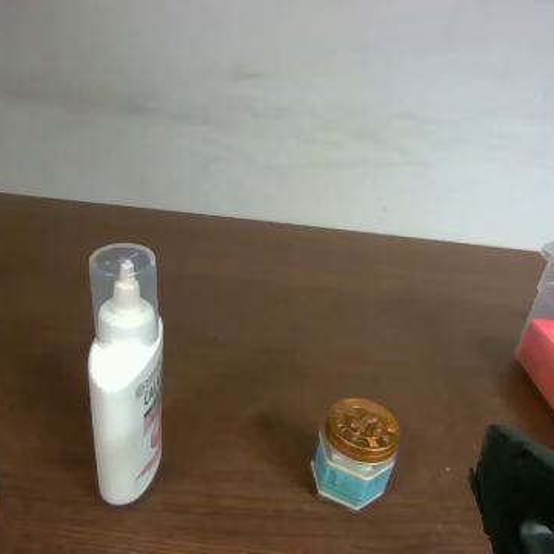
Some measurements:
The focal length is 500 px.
forward reach from the fingertips to the white bottle seen at 126,347 = 118 mm.
the small gold-lidded jar seen at 353,462 depth value = 263 mm.
the white bottle seen at 126,347 lateral position vs fingertips = Left 51 mm.
the small gold-lidded jar seen at 353,462 vertical alignment error from the gripper's centerline, hand camera = Down 131 mm.
sideways move to the small gold-lidded jar seen at 353,462 = Right 60 mm.
